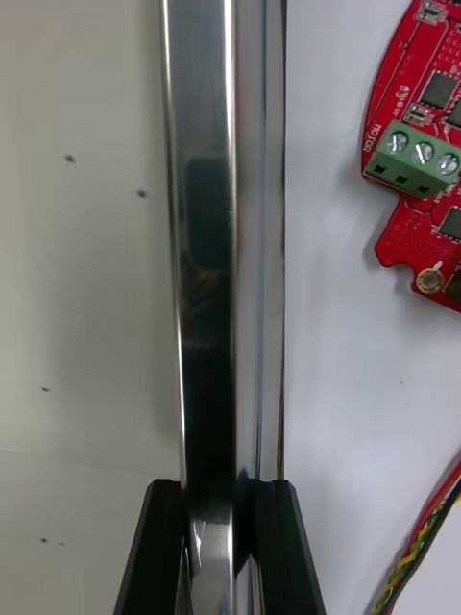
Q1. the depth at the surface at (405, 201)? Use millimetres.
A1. around 88 millimetres

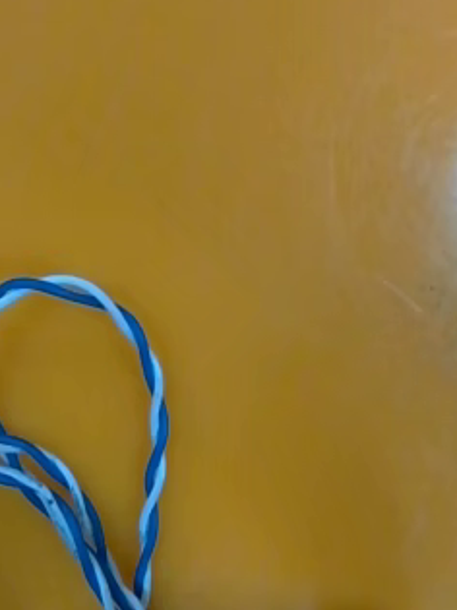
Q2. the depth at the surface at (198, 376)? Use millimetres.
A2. around 94 millimetres

